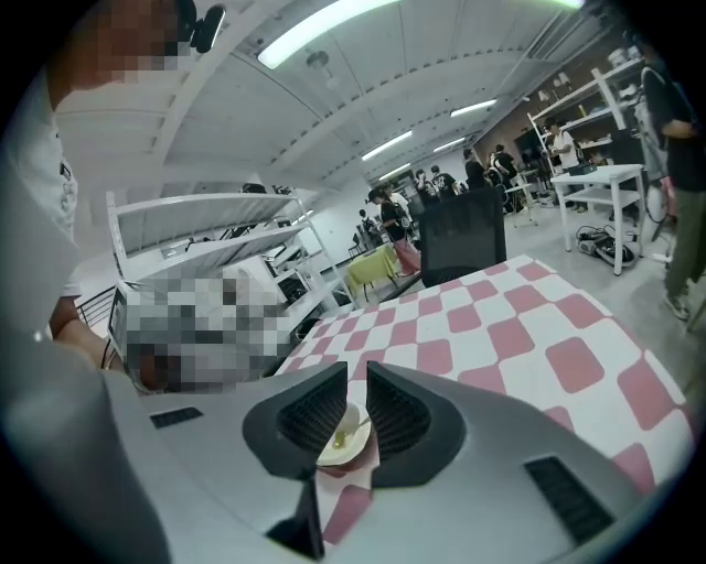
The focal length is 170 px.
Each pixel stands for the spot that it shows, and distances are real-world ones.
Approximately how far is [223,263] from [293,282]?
4.412 feet

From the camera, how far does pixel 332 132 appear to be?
238.7 cm

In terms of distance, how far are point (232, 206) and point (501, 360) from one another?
195.1 cm

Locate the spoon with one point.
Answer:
(356, 426)

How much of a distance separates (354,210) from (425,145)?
334.2 cm

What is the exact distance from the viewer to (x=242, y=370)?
0.384 ft

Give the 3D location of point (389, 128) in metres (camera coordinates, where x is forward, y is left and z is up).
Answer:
(2.946, -0.806, 3.476)

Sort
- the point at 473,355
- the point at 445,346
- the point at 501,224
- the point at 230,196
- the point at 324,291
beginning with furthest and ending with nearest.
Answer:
the point at 324,291 → the point at 230,196 → the point at 501,224 → the point at 445,346 → the point at 473,355

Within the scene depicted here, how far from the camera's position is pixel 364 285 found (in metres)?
2.731

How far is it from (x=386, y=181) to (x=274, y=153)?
409.4 centimetres

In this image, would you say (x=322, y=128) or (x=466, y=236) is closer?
(x=466, y=236)

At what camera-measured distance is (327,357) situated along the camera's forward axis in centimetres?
43.8

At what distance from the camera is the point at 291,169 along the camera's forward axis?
9.770ft

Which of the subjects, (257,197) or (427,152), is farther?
(427,152)

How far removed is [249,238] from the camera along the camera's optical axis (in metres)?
1.236

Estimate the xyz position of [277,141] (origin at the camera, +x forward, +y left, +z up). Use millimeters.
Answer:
(1987, 1187, 2162)

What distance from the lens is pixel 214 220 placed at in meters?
1.304

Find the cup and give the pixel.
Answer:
[338,449]

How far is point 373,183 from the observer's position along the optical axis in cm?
526.1
